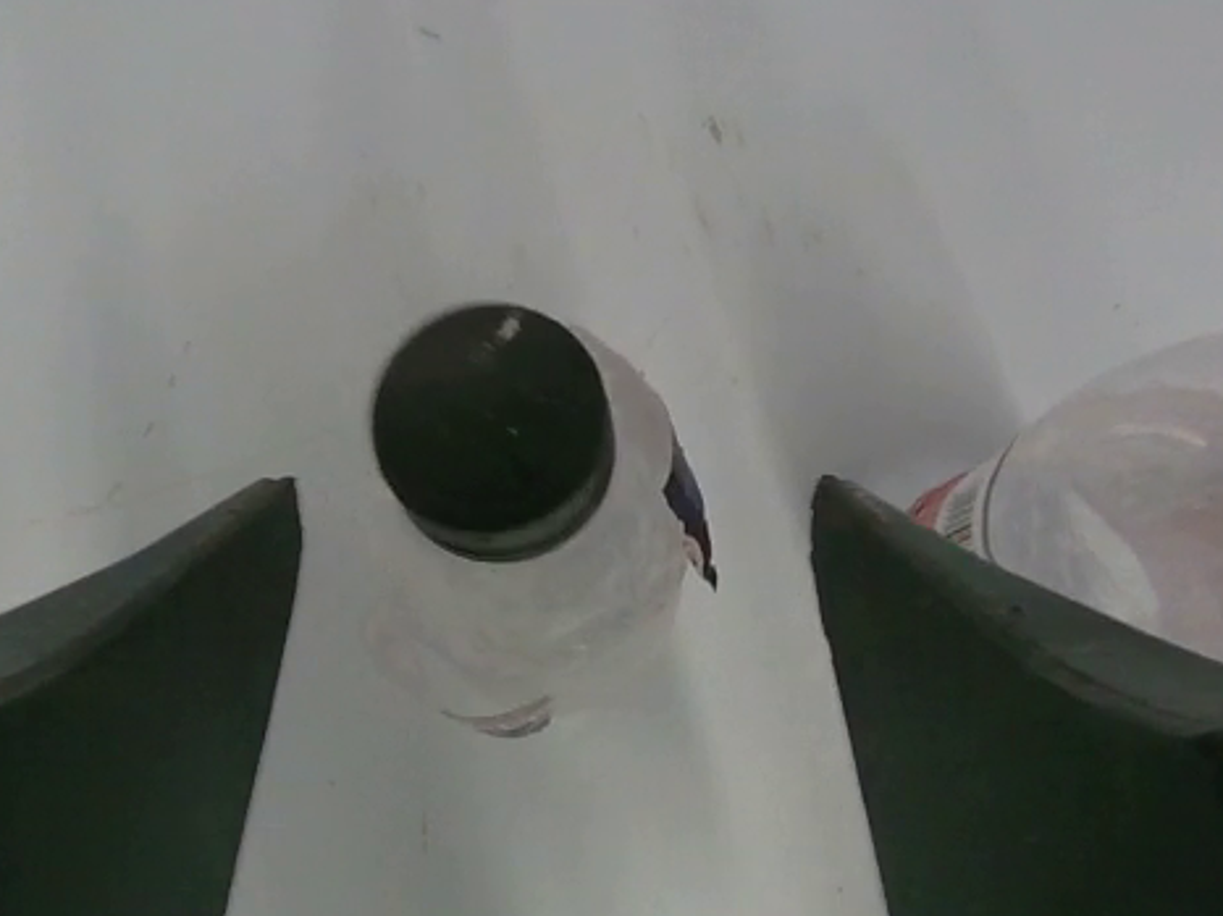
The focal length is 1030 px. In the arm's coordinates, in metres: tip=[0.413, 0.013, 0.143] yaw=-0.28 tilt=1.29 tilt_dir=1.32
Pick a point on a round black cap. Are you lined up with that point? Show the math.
Round black cap: at (492, 429)
Going straight down, the gripper lands at: (552, 506)
Offset right in the image: about -0.005 m
Offset up in the image: about 0.003 m
Image right, in the arm's axes = (cos(yaw), sin(yaw)) = (cos(-0.28), sin(-0.28)) = (0.961, -0.276)
Image up, in the arm's axes = (-sin(yaw), cos(yaw)) = (0.276, 0.961)
Move = offset right * image right + offset up * image up = -0.005 * (0.961, -0.276) + 0.003 * (0.276, 0.961) = (-0.004, 0.004) m
New position = tip + move = (0.413, 0.013) + (-0.004, 0.004) = (0.409, 0.017) m
Length of the move = sqrt((-0.004)^2 + 0.004^2) = 0.006 m
Lined up (within 0.02 m)? 0.006 < 0.02, so yes
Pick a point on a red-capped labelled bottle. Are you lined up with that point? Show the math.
Red-capped labelled bottle: at (1192, 502)
Going straight down, the gripper lands at: (552, 506)
Offset right in the image: about 0.096 m
Offset up in the image: about 0.000 m
Image right, in the arm's axes = (cos(yaw), sin(yaw)) = (cos(-0.28), sin(-0.28)) = (0.961, -0.276)
Image up, in the arm's axes = (-sin(yaw), cos(yaw)) = (0.276, 0.961)
Move = offset right * image right + offset up * image up = 0.096 * (0.961, -0.276) + 0.000 * (0.276, 0.961) = (0.092, -0.026) m
New position = tip + move = (0.413, 0.013) + (0.092, -0.026) = (0.505, -0.013) m
Length of the move = sqrt(0.092^2 + (-0.026)^2) = 0.096 m
Lined up (within 0.02 m)? 0.096 >= 0.02, so no
